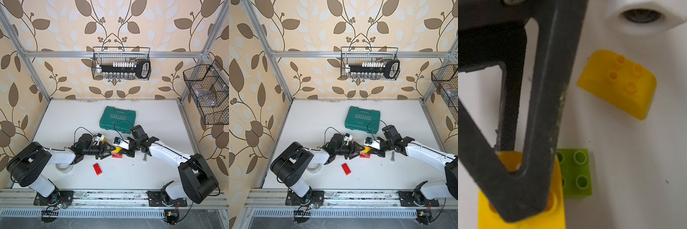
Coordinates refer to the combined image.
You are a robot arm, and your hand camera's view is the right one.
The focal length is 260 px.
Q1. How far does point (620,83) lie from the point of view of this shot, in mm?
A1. 217

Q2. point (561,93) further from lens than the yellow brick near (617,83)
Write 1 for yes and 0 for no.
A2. 0

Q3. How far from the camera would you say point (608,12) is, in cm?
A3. 9.9

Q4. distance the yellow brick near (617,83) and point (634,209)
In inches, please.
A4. 3.6

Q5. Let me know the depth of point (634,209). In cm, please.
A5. 20.0

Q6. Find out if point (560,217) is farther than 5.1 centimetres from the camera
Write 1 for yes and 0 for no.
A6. 1

